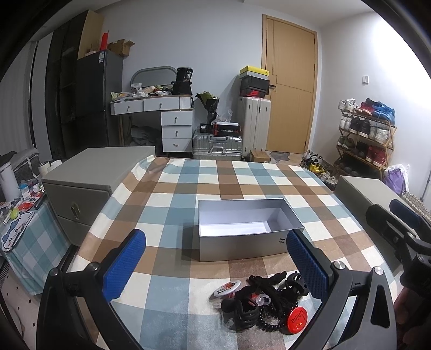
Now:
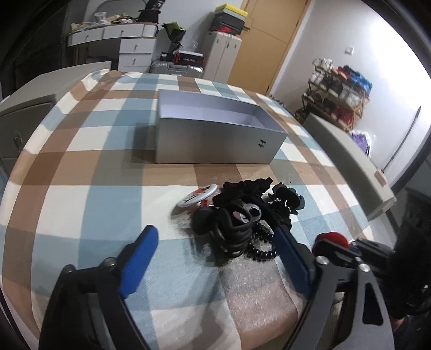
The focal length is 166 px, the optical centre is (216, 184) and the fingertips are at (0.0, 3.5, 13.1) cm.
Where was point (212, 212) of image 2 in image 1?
[234, 301]
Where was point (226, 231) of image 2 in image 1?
[240, 314]
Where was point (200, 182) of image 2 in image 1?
[232, 276]
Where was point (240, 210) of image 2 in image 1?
[251, 303]
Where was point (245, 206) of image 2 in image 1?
[255, 298]
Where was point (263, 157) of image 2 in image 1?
[285, 248]
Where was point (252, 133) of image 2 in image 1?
[272, 236]
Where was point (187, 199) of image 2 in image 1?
[219, 291]
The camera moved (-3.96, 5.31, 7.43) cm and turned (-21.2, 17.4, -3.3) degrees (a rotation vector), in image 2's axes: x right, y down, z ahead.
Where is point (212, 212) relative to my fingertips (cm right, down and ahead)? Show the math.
In image 1: (234, 301)
Lens distortion: too large to triangulate
Depth ≈ 13.8 cm
Right of the camera = (x - centre x) × depth / focal length = (212 - 216) × 13.8 / 166 = -0.3 cm
Down from the camera = (y - centre y) × depth / focal length = (212 - 184) × 13.8 / 166 = 2.3 cm
Offset = (right, down, depth) - fingertips = (-0.3, 2.3, 13.8) - (0.0, 3.5, 13.1) = (-0.3, -1.2, 0.7) cm
Between the fingers? maybe
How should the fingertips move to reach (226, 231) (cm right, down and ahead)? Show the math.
In image 1: (240, 314)
Lens distortion: too large to triangulate
Depth ≈ 12.1 cm
Right of the camera = (x - centre x) × depth / focal length = (226 - 216) × 12.1 / 166 = 0.7 cm
Down from the camera = (y - centre y) × depth / focal length = (231 - 184) × 12.1 / 166 = 3.4 cm
Offset = (right, down, depth) - fingertips = (0.7, 3.4, 12.1) - (0.0, 3.5, 13.1) = (0.7, -0.1, -1.0) cm
Between the fingers? yes
